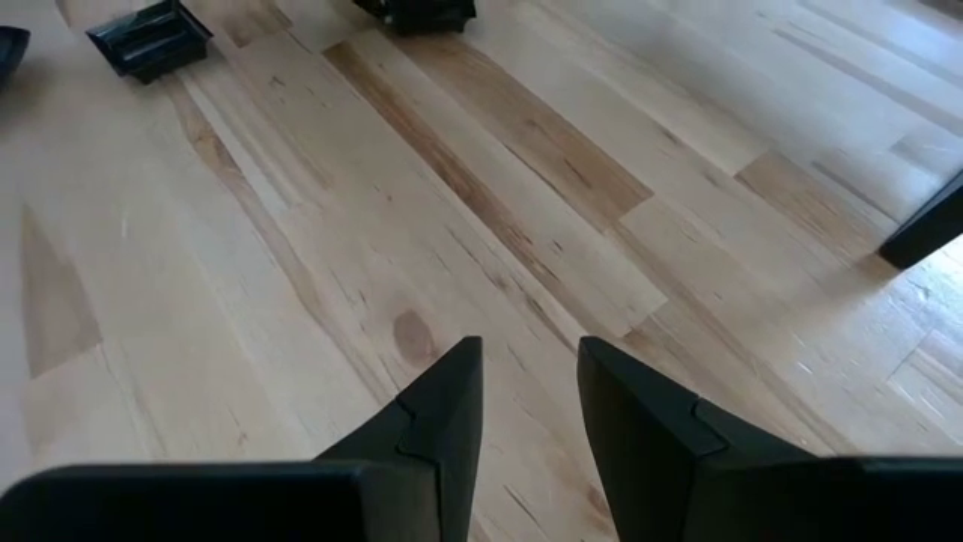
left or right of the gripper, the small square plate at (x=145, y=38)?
Left.
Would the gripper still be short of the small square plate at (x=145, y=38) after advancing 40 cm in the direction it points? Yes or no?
No.
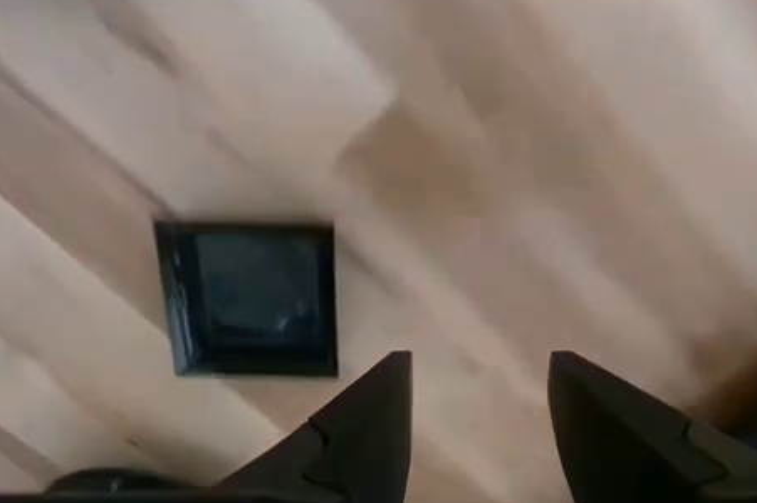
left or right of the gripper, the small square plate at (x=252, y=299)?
Left.
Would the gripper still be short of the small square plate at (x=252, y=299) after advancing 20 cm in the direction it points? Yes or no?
No.
